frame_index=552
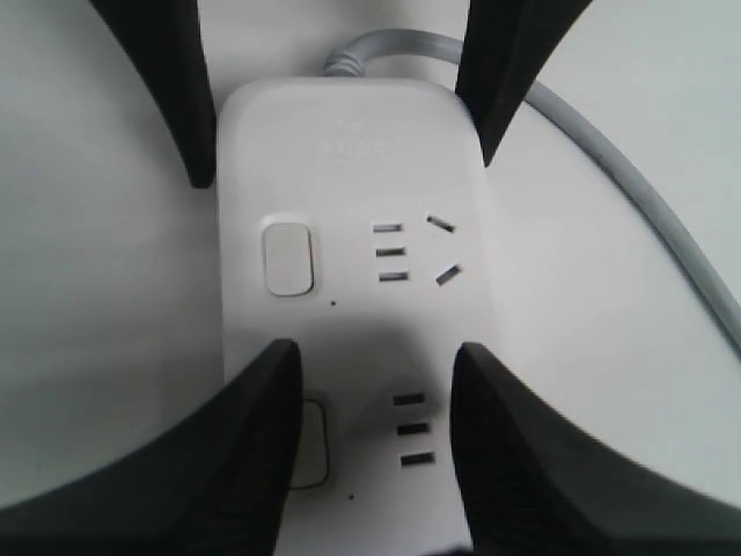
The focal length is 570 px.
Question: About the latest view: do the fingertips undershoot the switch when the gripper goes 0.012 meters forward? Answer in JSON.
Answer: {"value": true}

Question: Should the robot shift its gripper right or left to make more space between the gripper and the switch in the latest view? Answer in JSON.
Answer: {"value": "right"}

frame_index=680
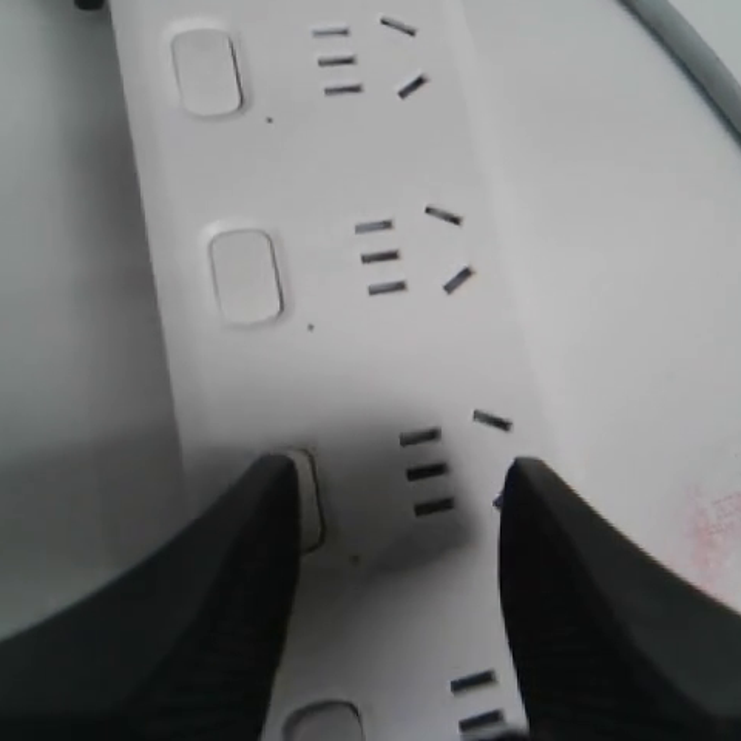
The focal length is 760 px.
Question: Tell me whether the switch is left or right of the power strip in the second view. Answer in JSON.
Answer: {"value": "left"}

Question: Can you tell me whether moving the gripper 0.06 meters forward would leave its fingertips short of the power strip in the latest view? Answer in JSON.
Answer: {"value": false}

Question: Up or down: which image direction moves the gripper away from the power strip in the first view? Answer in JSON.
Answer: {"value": "down"}

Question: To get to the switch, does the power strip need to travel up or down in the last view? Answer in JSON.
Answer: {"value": "up"}

